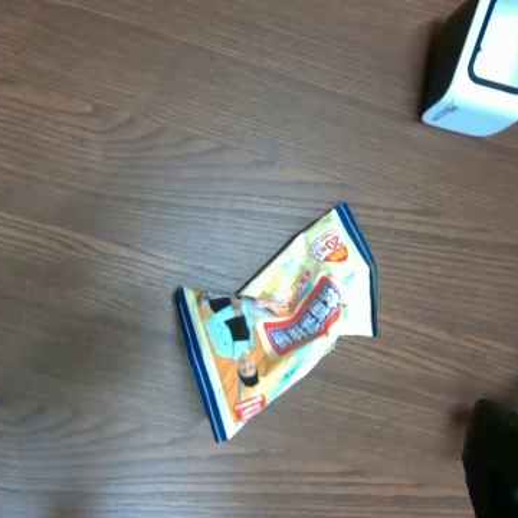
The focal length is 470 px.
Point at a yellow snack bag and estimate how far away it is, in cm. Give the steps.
Position in the image: (262, 331)
Edge pixels: (194, 369), (376, 272)
Size in the image = √((376 − 194)² + (369 − 272)²) = 206 px
Real size ≈ 19.6 cm
Depth = focal length × real size ÷ size in the image = 470 × 19.6 ÷ 206 = 44.7 cm
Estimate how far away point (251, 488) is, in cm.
45.8
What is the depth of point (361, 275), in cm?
44.4
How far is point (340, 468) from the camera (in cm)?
47.5
